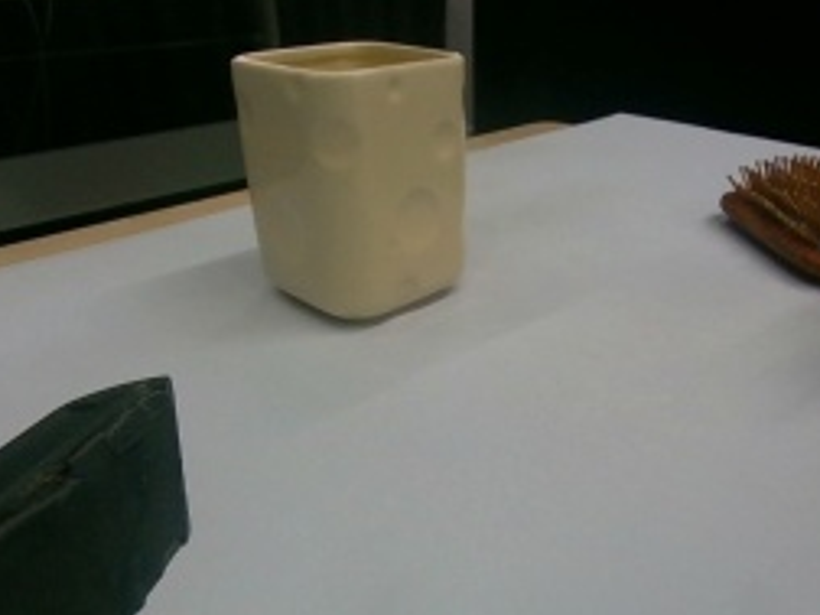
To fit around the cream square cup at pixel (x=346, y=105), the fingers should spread 4 in.
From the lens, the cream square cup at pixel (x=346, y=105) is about 11 in away.
